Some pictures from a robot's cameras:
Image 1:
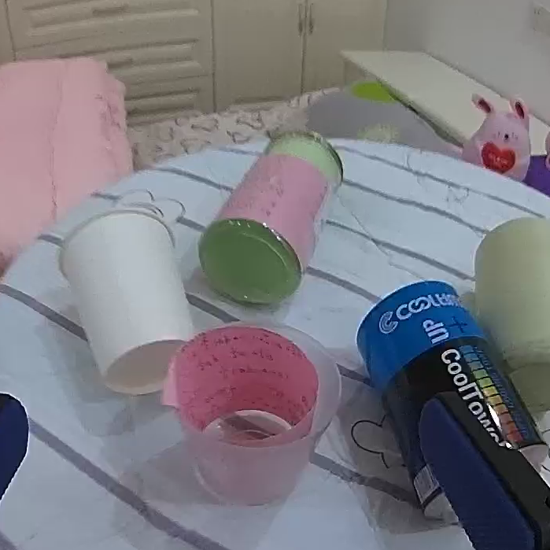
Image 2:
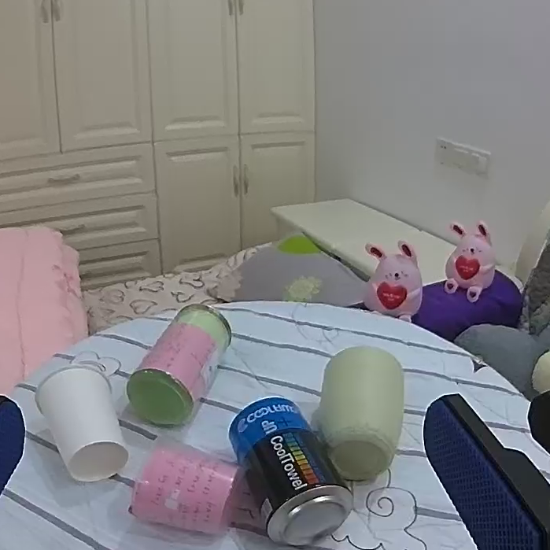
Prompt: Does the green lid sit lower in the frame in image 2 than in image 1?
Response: Yes

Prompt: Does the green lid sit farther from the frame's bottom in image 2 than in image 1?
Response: No

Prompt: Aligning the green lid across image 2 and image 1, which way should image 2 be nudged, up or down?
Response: Up

